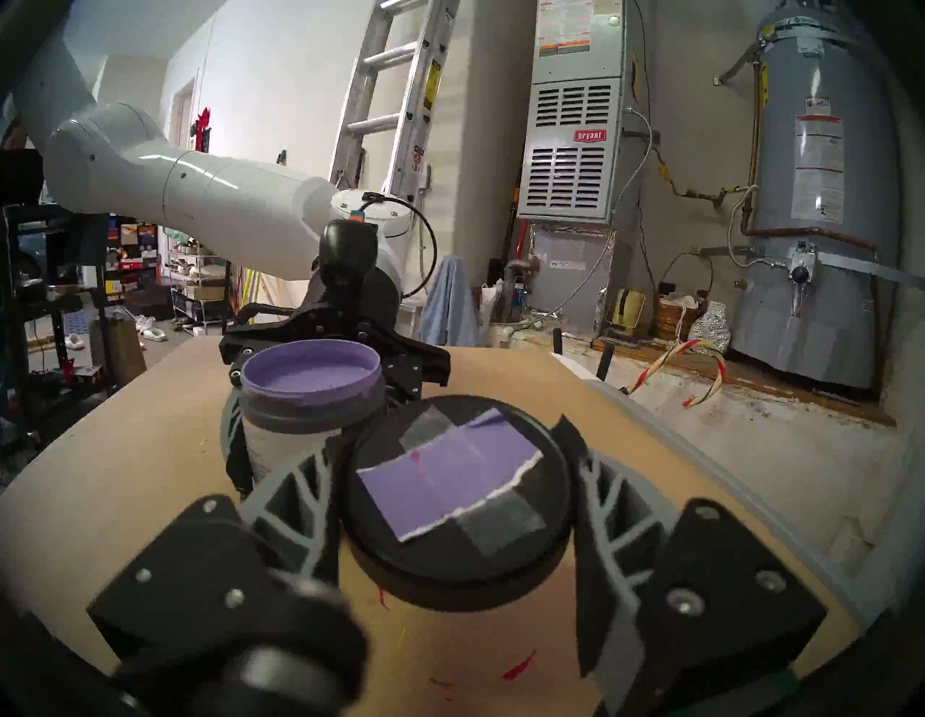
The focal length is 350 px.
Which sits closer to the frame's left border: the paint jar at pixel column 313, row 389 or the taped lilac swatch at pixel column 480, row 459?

the paint jar

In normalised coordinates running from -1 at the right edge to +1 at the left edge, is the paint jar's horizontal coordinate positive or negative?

positive

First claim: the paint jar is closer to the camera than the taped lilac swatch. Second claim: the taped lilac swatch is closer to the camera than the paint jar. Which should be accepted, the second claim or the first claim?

the second claim

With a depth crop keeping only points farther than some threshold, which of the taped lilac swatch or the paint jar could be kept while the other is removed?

the paint jar

